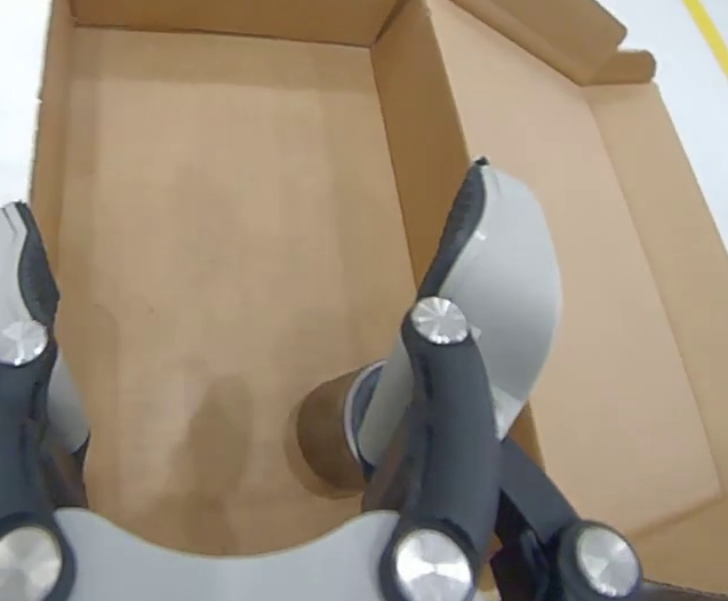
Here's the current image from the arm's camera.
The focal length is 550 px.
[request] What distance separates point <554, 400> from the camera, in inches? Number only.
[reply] 11.0
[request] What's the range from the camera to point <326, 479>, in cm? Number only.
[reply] 28.3
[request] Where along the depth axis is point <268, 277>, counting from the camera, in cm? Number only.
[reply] 30.3
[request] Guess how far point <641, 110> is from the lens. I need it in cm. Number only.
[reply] 47.1
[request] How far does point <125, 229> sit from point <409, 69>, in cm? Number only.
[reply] 20.0
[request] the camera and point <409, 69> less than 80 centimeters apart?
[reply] Yes
